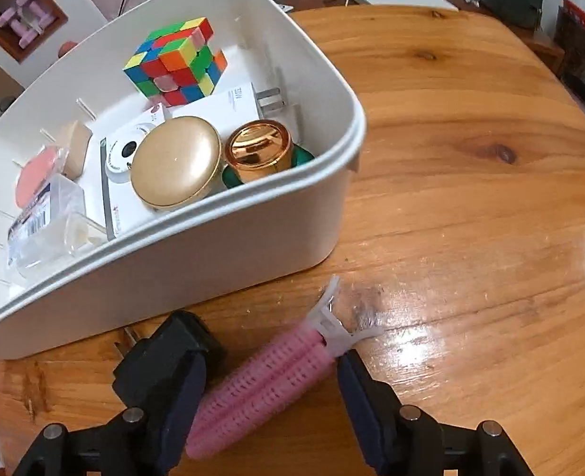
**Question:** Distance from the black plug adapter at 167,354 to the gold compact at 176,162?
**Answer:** about 0.092 m

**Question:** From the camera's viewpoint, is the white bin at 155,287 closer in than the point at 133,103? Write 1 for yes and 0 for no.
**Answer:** 1

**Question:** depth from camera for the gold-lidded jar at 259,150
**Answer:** about 0.118 m

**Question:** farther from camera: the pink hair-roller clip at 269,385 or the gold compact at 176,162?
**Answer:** the gold compact

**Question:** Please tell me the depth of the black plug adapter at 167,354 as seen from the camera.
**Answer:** about 0.115 m

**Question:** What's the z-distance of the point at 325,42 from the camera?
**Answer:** about 0.220 m

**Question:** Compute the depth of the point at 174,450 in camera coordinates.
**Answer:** about 0.064 m

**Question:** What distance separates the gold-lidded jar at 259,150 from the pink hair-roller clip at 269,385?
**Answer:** about 0.095 m

